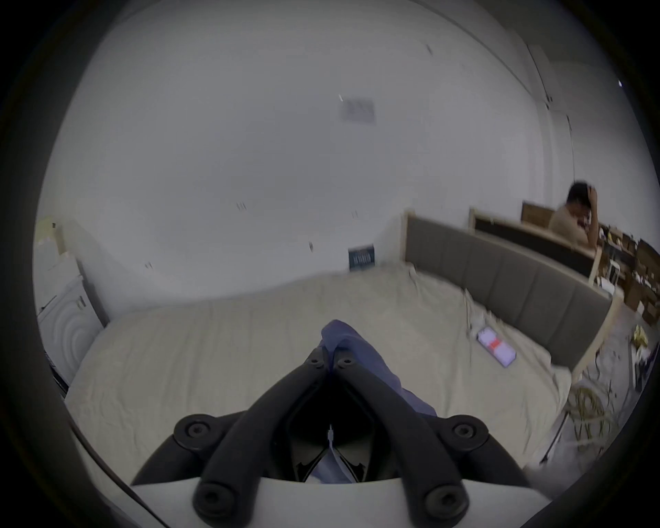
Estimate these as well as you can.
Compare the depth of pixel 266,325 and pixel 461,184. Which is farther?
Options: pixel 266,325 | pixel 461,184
pixel 461,184
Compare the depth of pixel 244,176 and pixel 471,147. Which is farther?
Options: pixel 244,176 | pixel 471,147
pixel 471,147
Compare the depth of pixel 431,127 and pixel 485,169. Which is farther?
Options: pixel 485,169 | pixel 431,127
pixel 485,169
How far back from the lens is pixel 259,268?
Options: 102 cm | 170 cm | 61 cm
102 cm
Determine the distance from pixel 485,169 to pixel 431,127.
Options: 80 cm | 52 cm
80 cm
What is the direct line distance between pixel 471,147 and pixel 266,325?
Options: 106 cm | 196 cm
196 cm
